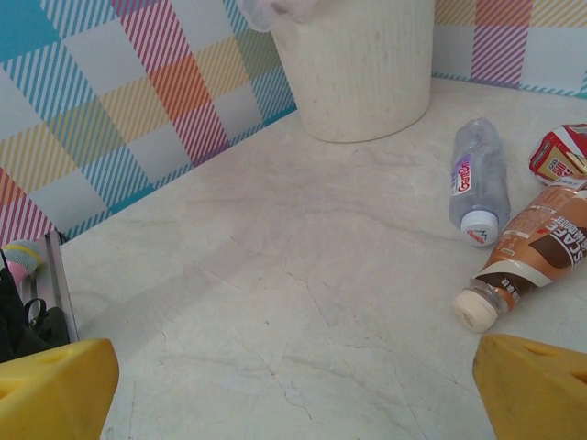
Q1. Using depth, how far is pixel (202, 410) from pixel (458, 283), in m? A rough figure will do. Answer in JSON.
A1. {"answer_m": 0.26}

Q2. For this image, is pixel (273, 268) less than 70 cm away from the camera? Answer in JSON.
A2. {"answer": true}

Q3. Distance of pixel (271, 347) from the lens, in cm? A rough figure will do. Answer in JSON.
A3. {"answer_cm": 34}

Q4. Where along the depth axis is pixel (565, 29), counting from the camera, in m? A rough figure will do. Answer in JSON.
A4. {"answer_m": 0.51}

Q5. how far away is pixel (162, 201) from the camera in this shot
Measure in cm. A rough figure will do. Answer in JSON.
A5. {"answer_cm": 59}

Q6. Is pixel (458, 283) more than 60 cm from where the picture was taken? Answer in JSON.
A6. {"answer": false}

